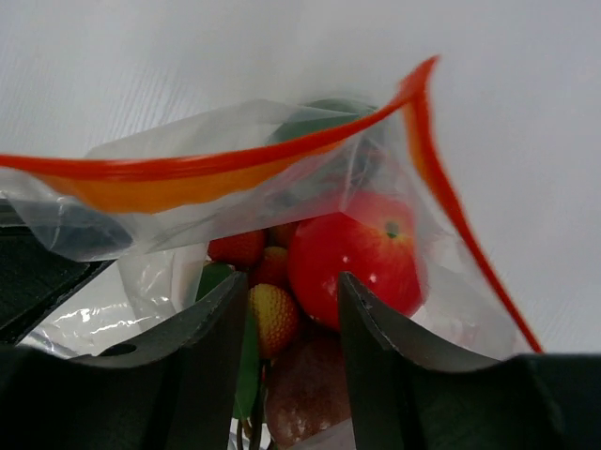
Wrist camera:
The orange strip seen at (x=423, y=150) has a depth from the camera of 26.1 centimetres.
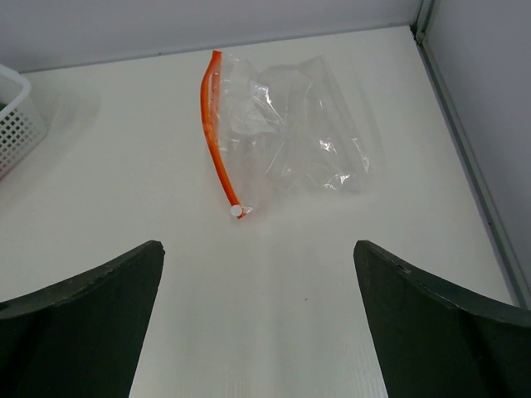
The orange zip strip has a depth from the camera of 43.3 centimetres.
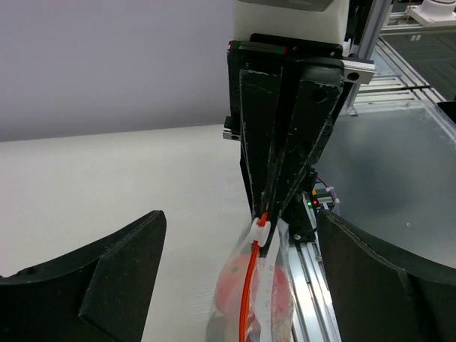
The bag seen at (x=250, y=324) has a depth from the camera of 19.8 centimetres.
